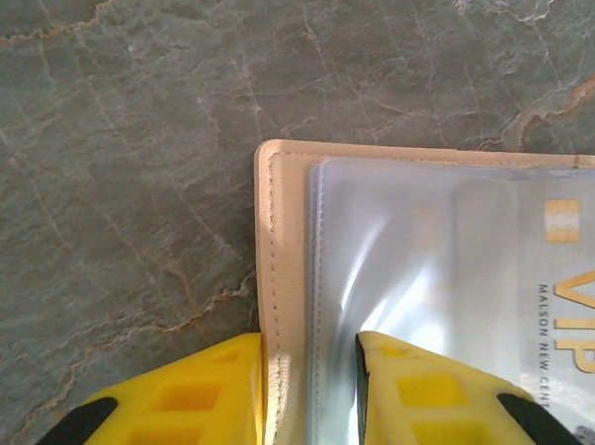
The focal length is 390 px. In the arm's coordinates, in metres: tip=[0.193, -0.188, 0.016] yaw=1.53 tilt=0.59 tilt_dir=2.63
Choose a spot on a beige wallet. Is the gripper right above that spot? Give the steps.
Beige wallet: at (280, 248)
Going straight down, the gripper lands at: (316, 352)
Gap right in the picture ≈ -0.009 m
Gap up in the picture ≈ 0.025 m
Picture right, in the arm's axes = (cos(yaw), sin(yaw)) = (cos(1.53), sin(1.53)) = (0.041, 0.999)
Picture up, in the arm's axes = (-sin(yaw), cos(yaw)) = (-0.999, 0.041)
Move = gap right × picture right + gap up × picture up = -0.009 × (0.041, 0.999) + 0.025 × (-0.999, 0.041) = (-0.025, -0.008) m
New position = tip + move = (0.193, -0.188) + (-0.025, -0.008) = (0.168, -0.196) m
Length of the move = √((-0.025)² + (-0.008)²) = 0.026 m
Lined up (within 0.02 m)? 0.026 ≥ 0.02, so no
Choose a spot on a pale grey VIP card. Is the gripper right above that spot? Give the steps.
Pale grey VIP card: at (568, 267)
Going straight down, the gripper lands at: (316, 352)
Gap right in the picture ≈ 0.070 m
Gap up in the picture ≈ 0.018 m
Picture right, in the arm's axes = (cos(yaw), sin(yaw)) = (cos(1.53), sin(1.53)) = (0.041, 0.999)
Picture up, in the arm's axes = (-sin(yaw), cos(yaw)) = (-0.999, 0.041)
Move = gap right × picture right + gap up × picture up = 0.070 × (0.041, 0.999) + 0.018 × (-0.999, 0.041) = (-0.015, 0.071) m
New position = tip + move = (0.193, -0.188) + (-0.015, 0.071) = (0.178, -0.117) m
Length of the move = √((-0.015)² + 0.071²) = 0.073 m
Lined up (within 0.02 m)? 0.073 ≥ 0.02, so no
